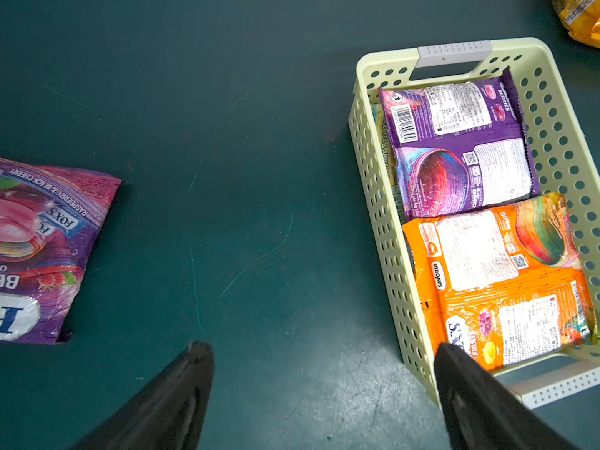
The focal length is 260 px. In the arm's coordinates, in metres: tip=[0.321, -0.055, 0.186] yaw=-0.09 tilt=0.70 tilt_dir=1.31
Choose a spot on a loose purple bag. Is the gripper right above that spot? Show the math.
Loose purple bag: at (18, 248)
Spot straight below the gripper: (301, 304)
Gap right in the image ≈ -0.243 m
Gap up in the image ≈ 0.050 m
Image right, in the arm's axes = (cos(yaw), sin(yaw)) = (cos(-0.09), sin(-0.09)) = (0.996, -0.090)
Image up, in the arm's axes = (-sin(yaw), cos(yaw)) = (0.090, 0.996)
Move = gap right × image right + gap up × image up = -0.243 × (0.996, -0.090) + 0.050 × (0.090, 0.996) = (-0.238, 0.072) m
Target = tip + move = (0.321, -0.055) + (-0.238, 0.072) = (0.083, 0.017) m
Distance to move = √((-0.238)² + 0.072²) = 0.249 m
Lined up (within 0.02 m)? 0.249 ≥ 0.02, so no
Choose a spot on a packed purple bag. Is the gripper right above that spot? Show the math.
Packed purple bag: at (459, 148)
Spot straight below the gripper: (301, 304)
Gap right in the image ≈ 0.145 m
Gap up in the image ≈ 0.138 m
Image right, in the arm's axes = (cos(yaw), sin(yaw)) = (cos(-0.09), sin(-0.09)) = (0.996, -0.090)
Image up, in the arm's axes = (-sin(yaw), cos(yaw)) = (0.090, 0.996)
Move = gap right × image right + gap up × image up = 0.145 × (0.996, -0.090) + 0.138 × (0.090, 0.996) = (0.157, 0.124) m
Target = tip + move = (0.321, -0.055) + (0.157, 0.124) = (0.478, 0.069) m
Distance to move = √(0.157² + 0.124²) = 0.200 m
Lined up (within 0.02 m)? 0.200 ≥ 0.02, so no
